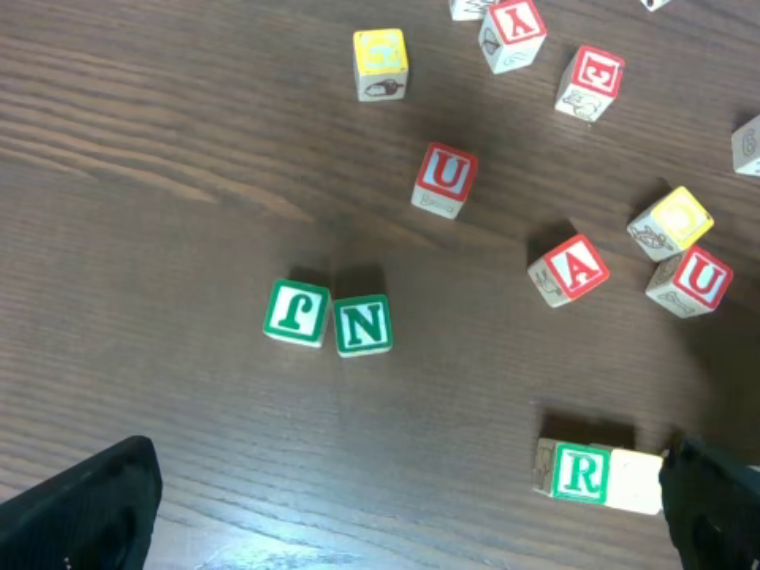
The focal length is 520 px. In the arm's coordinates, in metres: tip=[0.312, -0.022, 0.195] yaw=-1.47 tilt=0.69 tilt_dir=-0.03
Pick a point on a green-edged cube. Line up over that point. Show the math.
Green-edged cube: pixel (572, 466)
Spot straight below the gripper: (363, 426)
Offset right in the picture ≈ 0.109 m
Offset up in the picture ≈ -0.018 m
Picture right, in the arm's axes = (cos(yaw), sin(yaw)) = (cos(-1.47), sin(-1.47)) = (0.101, -0.995)
Picture up, in the arm's axes = (-sin(yaw), cos(yaw)) = (0.995, 0.101)
Move = offset right · picture right + offset up · picture up = 0.109 · (0.101, -0.995) + (-0.018) · (0.995, 0.101) = (-0.007, -0.110) m
Target = tip + move = (0.312, -0.022) + (-0.007, -0.110) = (0.305, -0.132) m
Distance to move = √((-0.007)² + (-0.110)²) = 0.110 m
Already lined up (within 0.02 m)? 0.110 ≥ 0.02, so no
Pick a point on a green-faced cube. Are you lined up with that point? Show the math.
Green-faced cube: pixel (298, 303)
Spot straight below the gripper: (363, 426)
Offset right in the picture ≈ -0.038 m
Offset up in the picture ≈ 0.064 m
Picture right, in the arm's axes = (cos(yaw), sin(yaw)) = (cos(-1.47), sin(-1.47)) = (0.101, -0.995)
Picture up, in the arm's axes = (-sin(yaw), cos(yaw)) = (0.995, 0.101)
Move = offset right · picture right + offset up · picture up = -0.038 · (0.101, -0.995) + 0.064 · (0.995, 0.101) = (0.060, 0.044) m
Target = tip + move = (0.312, -0.022) + (0.060, 0.044) = (0.372, 0.022) m
Distance to move = √(0.060² + 0.044²) = 0.074 m
Lined up (within 0.02 m)? 0.074 ≥ 0.02, so no
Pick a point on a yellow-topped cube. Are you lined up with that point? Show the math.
Yellow-topped cube: pixel (379, 56)
Spot straight below the gripper: (363, 426)
Offset right in the picture ≈ 0.001 m
Offset up in the picture ≈ 0.214 m
Picture right, in the arm's axes = (cos(yaw), sin(yaw)) = (cos(-1.47), sin(-1.47)) = (0.101, -0.995)
Picture up, in the arm's axes = (-sin(yaw), cos(yaw)) = (0.995, 0.101)
Move = offset right · picture right + offset up · picture up = 0.001 · (0.101, -0.995) + 0.214 · (0.995, 0.101) = (0.213, 0.021) m
Target = tip + move = (0.312, -0.022) + (0.213, 0.021) = (0.525, -0.001) m
Distance to move = √(0.213² + 0.021²) = 0.214 m
Lined up (within 0.02 m)? 0.214 ≥ 0.02, so no
